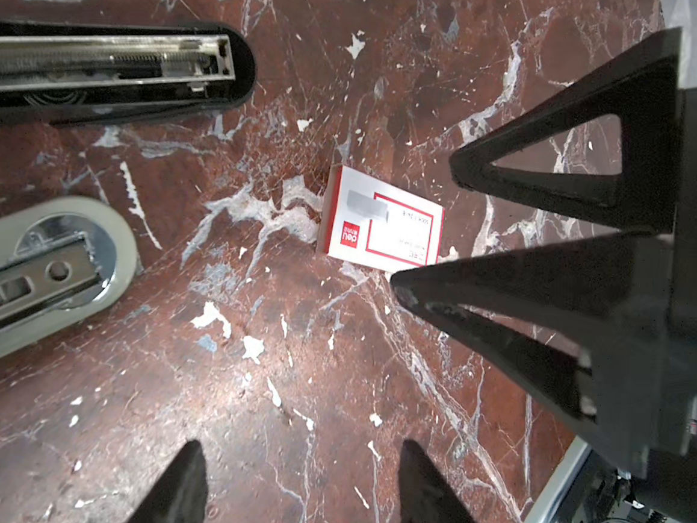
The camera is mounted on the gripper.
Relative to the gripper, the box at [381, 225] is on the right.
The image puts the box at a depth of 196 mm.
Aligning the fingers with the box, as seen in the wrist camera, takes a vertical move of 3 mm up.
